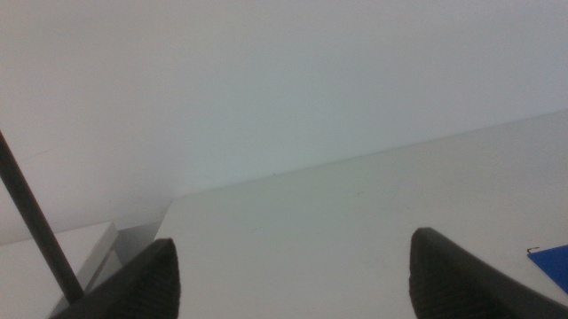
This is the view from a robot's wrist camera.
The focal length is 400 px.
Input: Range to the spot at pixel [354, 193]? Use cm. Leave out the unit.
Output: 55.4
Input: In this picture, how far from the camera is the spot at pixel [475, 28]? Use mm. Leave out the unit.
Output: 591
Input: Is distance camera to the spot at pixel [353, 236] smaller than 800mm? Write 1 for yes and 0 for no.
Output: 1
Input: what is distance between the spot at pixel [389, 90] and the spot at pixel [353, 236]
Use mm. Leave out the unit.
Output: 261
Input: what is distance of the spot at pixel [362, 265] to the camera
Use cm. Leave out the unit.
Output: 41.2
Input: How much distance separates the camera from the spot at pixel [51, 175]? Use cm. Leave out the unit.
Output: 64.3
